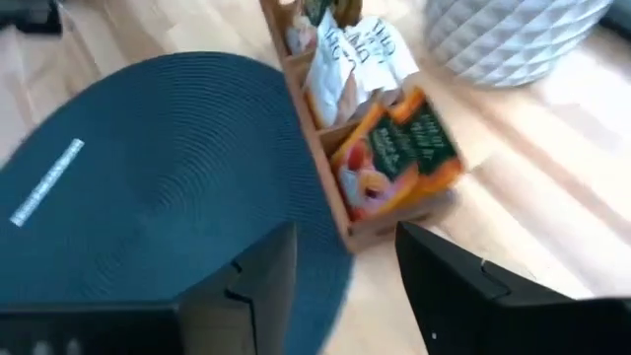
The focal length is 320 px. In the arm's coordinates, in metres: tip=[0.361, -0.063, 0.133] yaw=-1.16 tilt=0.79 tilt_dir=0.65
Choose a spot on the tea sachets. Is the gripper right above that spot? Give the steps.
Tea sachets: at (329, 71)
Spot straight below the gripper: (377, 277)
Error right in the image ≈ -0.021 m
Error up in the image ≈ 0.136 m
Image right, in the arm's axes = (cos(yaw), sin(yaw)) = (cos(-1.16), sin(-1.16)) = (0.399, -0.917)
Image up, in the arm's axes = (-sin(yaw), cos(yaw)) = (0.917, 0.399)
Move = error right * image right + error up * image up = -0.021 * (0.399, -0.917) + 0.136 * (0.917, 0.399) = (0.116, 0.074) m
Goal = tip + move = (0.361, -0.063) + (0.116, 0.074) = (0.477, 0.011) m
Length of the move = sqrt(0.116^2 + 0.074^2) = 0.138 m
Lined up (within 0.02 m)? 0.138 >= 0.02, so no
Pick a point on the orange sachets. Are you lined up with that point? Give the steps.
Orange sachets: at (395, 157)
Spot straight below the gripper: (377, 277)
Error right in the image ≈ 0.020 m
Error up in the image ≈ 0.069 m
Image right, in the arm's axes = (cos(yaw), sin(yaw)) = (cos(-1.16), sin(-1.16)) = (0.399, -0.917)
Image up, in the arm's axes = (-sin(yaw), cos(yaw)) = (0.917, 0.399)
Move = error right * image right + error up * image up = 0.020 * (0.399, -0.917) + 0.069 * (0.917, 0.399) = (0.071, 0.009) m
Goal = tip + move = (0.361, -0.063) + (0.071, 0.009) = (0.432, -0.054) m
Length of the move = sqrt(0.071^2 + 0.009^2) = 0.072 m
Lined up (within 0.02 m)? 0.072 >= 0.02, so no
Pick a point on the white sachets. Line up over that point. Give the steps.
White sachets: at (351, 59)
Spot straight below the gripper: (377, 277)
Error right in the image ≈ -0.005 m
Error up in the image ≈ 0.142 m
Image right, in the arm's axes = (cos(yaw), sin(yaw)) = (cos(-1.16), sin(-1.16)) = (0.399, -0.917)
Image up, in the arm's axes = (-sin(yaw), cos(yaw)) = (0.917, 0.399)
Move = error right * image right + error up * image up = -0.005 * (0.399, -0.917) + 0.142 * (0.917, 0.399) = (0.128, 0.061) m
Goal = tip + move = (0.361, -0.063) + (0.128, 0.061) = (0.489, -0.002) m
Length of the move = sqrt(0.128^2 + 0.061^2) = 0.142 m
Lined up before the move (within 0.02 m)? 0.142 >= 0.02, so no
